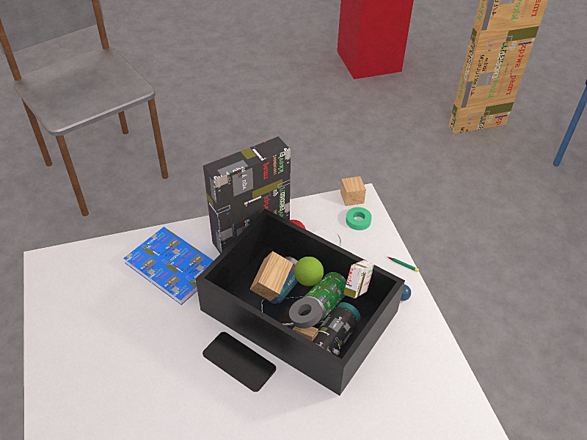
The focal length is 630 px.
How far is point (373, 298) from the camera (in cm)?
147.6
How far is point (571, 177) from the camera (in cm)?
283.7
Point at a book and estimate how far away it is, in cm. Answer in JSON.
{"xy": [169, 264], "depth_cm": 153.5}
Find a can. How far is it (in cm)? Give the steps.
Position in the image: (327, 292)
Opposite edges: (316, 284), (336, 304)
Size in pixels = √((336 - 316)² + (304 - 284)²) = 28 px
Actual size ≈ 6.4 cm
Distance = focal length · actual size / size in pixels = 630 · 6.4 / 28 = 144.0 cm
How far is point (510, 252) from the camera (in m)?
2.534
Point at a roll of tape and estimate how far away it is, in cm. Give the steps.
Position in the image: (304, 306)
Opposite edges: (291, 320), (319, 305)
Size in pixels = √((319 - 291)² + (320 - 305)²) = 32 px
Actual size ≈ 6.7 cm
Distance = focal length · actual size / size in pixels = 630 · 6.7 / 32 = 131.9 cm
